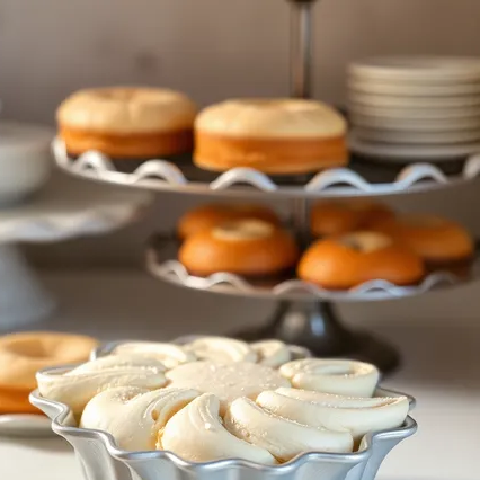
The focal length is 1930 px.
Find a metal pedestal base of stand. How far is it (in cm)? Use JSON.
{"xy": [323, 335], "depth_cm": 155.4}
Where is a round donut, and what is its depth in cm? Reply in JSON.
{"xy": [270, 136], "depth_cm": 141.3}
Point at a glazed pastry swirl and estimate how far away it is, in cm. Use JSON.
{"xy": [225, 401], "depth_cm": 121.2}
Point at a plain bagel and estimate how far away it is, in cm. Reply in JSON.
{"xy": [15, 367], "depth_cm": 139.3}
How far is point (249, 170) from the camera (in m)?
1.41
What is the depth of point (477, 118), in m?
1.50
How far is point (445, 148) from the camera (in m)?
1.48
